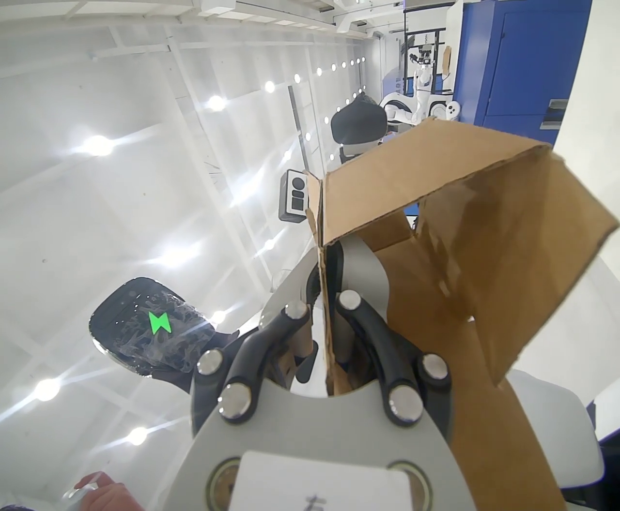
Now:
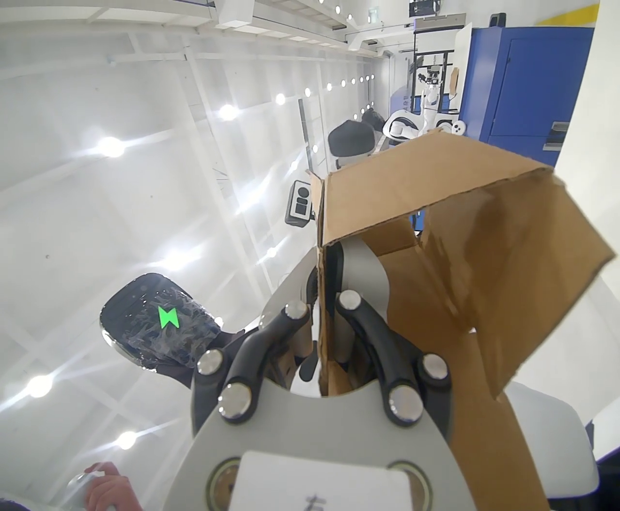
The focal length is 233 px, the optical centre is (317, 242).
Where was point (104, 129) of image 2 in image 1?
[91, 127]
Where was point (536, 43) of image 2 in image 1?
[531, 17]
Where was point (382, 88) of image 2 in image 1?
[374, 71]
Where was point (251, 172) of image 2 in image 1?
[244, 164]
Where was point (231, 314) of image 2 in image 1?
[233, 307]
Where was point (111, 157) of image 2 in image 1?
[99, 156]
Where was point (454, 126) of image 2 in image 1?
[448, 107]
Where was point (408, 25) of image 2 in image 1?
[397, 4]
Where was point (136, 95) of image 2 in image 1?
[120, 90]
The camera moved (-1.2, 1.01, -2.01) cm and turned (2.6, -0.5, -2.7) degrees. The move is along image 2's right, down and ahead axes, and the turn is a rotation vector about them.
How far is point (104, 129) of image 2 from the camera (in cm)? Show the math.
Same point in image 1: (91, 127)
Lens distortion: too large to triangulate
Depth by eye ≈ 254.1 cm
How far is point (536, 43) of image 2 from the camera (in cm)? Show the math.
Same point in image 1: (531, 17)
Lens distortion: too large to triangulate
Depth by eye ≈ 62.7 cm
